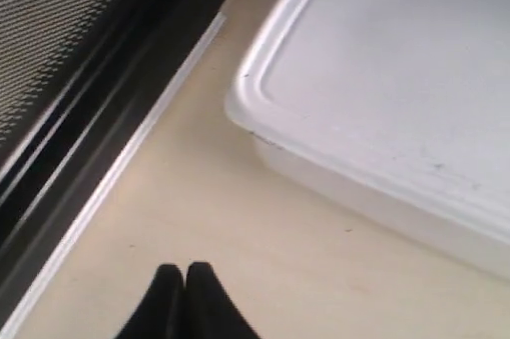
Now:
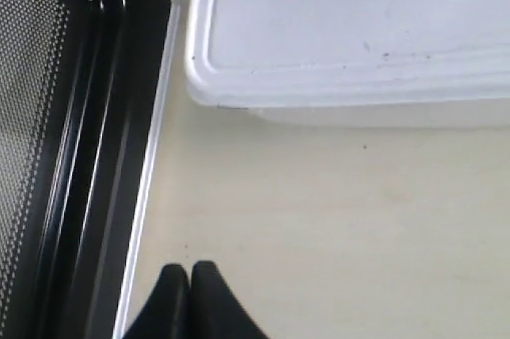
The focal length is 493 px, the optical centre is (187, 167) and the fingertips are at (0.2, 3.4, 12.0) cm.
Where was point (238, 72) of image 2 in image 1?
[288, 111]
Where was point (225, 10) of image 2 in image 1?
[294, 48]
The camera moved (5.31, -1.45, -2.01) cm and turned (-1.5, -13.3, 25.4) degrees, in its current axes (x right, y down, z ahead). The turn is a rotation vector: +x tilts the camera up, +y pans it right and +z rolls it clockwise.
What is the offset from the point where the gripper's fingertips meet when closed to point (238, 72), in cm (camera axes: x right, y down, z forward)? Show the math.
Match in image 1: (288, 111)
Lens distortion: small
With the camera's turn undone = (288, 111) rotated by (1.5, 13.3, -25.4) degrees = (372, 27)
Shift in x = 372 - 238 = 134 px
Pixels from centre = 372 - 187 = 185 px
Depth = (focal length · move right - pixels from centre · move ahead) / shift = (493 · 5.31 - 185 · (-2.01)) / 134 = (2617.83 - (-371.85)) / 134 = 2989.68 / 134 = 22.3 cm
Right of the camera = (x - centre x) · depth / focal length = (238 - 187) · 22.3 / 493 = 2.3 cm
Down from the camera = (y - centre y) · depth / focal length = (72 - 167) · 22.3 / 493 = -4.3 cm
From the fingertips = (right, down, depth) - fingertips = (2.3, -4.3, 22.3) - (0.2, 3.4, 12.0) = (2.1, -7.7, 10.3) cm
Would closing now pinch that exact spot? no
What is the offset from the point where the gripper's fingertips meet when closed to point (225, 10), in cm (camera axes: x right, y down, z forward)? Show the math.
Match in image 1: (294, 48)
Lens distortion: small
With the camera's turn undone = (294, 48) rotated by (1.5, 13.3, -25.4) degrees = (348, -37)
Shift in x = 348 - 225 = 123 px
Pixels from centre = 348 - 187 = 161 px
Depth = (focal length · move right - pixels from centre · move ahead) / shift = (493 · 5.31 - 161 · (-2.01)) / 123 = (2617.83 - (-323.61)) / 123 = 2941.44 / 123 = 23.9 cm
Right of the camera = (x - centre x) · depth / focal length = (225 - 187) · 23.9 / 493 = 1.8 cm
Down from the camera = (y - centre y) · depth / focal length = (10 - 167) · 23.9 / 493 = -7.6 cm
From the fingertips = (right, down, depth) - fingertips = (1.8, -7.6, 23.9) - (0.2, 3.4, 12.0) = (1.6, -11.0, 11.9) cm
Would closing now pinch that exact spot? no
